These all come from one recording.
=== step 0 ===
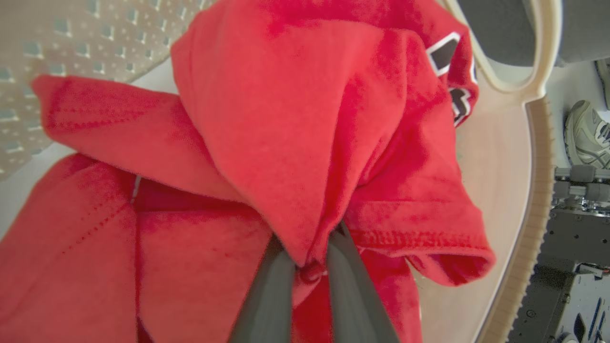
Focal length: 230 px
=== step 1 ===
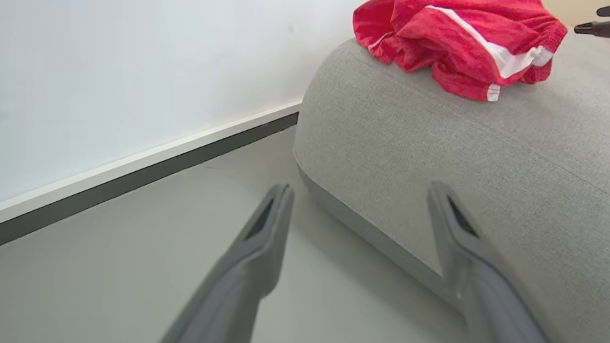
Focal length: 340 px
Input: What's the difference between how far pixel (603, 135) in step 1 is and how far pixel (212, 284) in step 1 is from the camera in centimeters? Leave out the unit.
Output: 27.4
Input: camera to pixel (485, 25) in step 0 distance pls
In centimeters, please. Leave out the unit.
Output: 23.4
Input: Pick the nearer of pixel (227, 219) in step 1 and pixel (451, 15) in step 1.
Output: pixel (451, 15) in step 1
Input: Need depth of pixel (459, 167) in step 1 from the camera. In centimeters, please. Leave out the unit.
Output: 38.6
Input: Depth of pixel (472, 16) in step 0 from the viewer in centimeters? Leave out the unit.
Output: 23.5
